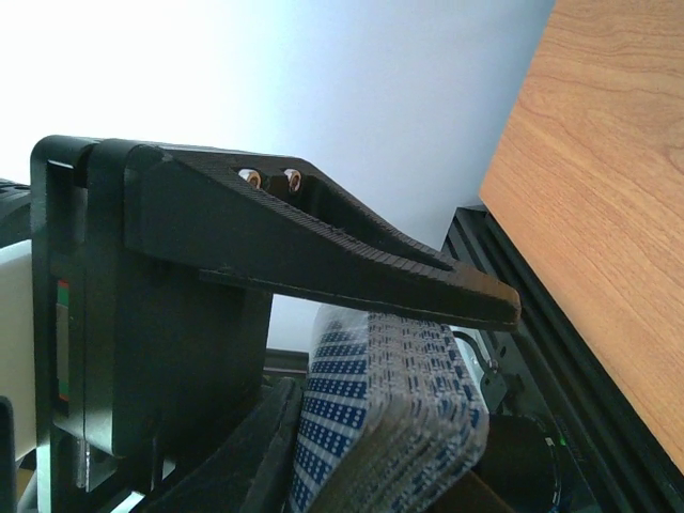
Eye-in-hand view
**Question:** What's the z-distance of the spot at [631, 382] from the camera in m? A rough figure will do. Reply in plain English.
**Answer:** It's about 0.23 m away.

**Question:** quick q: the spot at [583, 295] farther from cam than the spot at [319, 97]?
**Answer:** no

**Question:** Work out how much farther the spot at [533, 39] lies from the camera than the spot at [12, 227] does. In m, please. A rough figure will do. Reply in plain English.
**Answer:** by 0.30 m

**Question:** depth check: the spot at [279, 30] vs the spot at [118, 429], which is farther
Reply in plain English.
**Answer:** It would be the spot at [279, 30].

